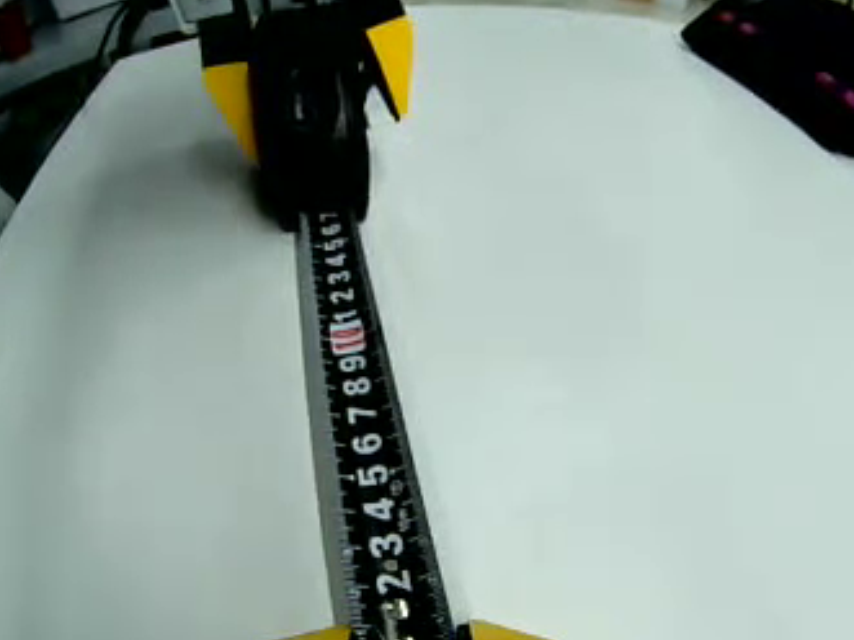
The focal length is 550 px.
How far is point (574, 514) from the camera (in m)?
0.145
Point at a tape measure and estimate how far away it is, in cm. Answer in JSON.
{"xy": [383, 558], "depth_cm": 12.9}
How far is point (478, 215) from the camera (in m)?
0.229
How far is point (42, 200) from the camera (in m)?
0.270
